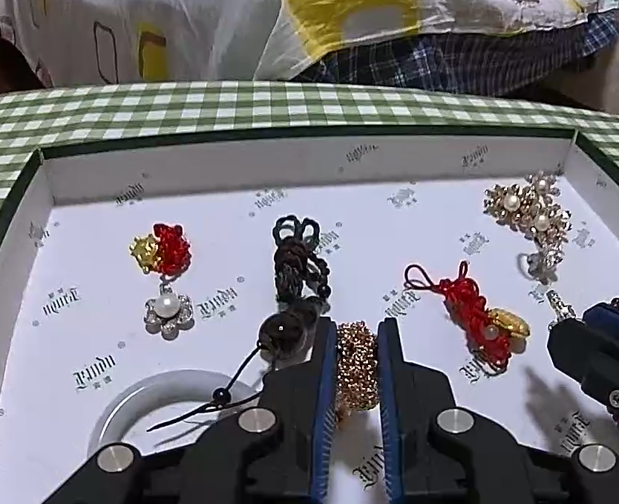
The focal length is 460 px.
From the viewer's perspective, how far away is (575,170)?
263mm

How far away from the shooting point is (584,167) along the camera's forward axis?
10.02 inches

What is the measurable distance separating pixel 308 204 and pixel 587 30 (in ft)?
4.304

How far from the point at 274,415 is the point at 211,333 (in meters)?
0.099

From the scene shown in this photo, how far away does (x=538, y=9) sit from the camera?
780 millimetres

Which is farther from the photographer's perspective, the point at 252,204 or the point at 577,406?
the point at 252,204

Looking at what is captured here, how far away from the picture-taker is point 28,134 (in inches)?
12.45

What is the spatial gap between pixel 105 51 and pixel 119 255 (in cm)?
61.3

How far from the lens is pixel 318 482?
71 mm

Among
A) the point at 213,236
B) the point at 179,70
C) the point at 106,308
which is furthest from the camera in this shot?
the point at 179,70

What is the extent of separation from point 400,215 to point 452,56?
486mm

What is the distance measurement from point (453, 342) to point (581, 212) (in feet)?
0.469

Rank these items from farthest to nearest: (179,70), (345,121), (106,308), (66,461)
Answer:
(179,70) → (345,121) → (106,308) → (66,461)

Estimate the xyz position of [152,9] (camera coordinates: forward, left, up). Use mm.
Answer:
(505, 210, 304)

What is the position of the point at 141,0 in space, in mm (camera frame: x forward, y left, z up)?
(516, 234, 328)

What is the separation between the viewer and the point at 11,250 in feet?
0.572

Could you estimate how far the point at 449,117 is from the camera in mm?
364

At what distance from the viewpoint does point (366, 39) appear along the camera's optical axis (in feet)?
1.526

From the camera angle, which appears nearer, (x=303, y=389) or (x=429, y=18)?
(x=303, y=389)

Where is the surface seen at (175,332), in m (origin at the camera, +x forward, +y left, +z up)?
(0.176, 0.054, -0.032)

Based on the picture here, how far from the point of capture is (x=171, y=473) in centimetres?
7.4

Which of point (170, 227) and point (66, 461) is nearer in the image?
point (66, 461)

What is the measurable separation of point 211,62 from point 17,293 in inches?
14.08
